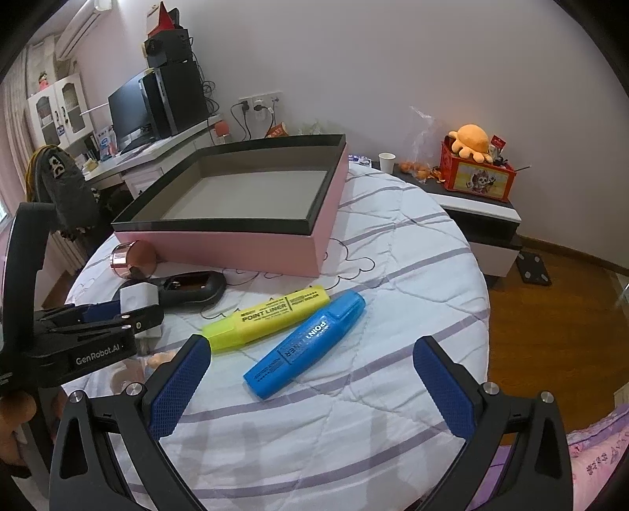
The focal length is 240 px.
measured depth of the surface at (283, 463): 11 centimeters
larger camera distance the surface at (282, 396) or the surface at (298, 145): The surface at (298, 145)
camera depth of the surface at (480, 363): 14 centimeters
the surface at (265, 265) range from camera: 22 centimeters
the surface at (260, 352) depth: 17 centimeters
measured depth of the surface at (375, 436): 12 centimeters
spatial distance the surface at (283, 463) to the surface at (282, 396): 5 centimeters
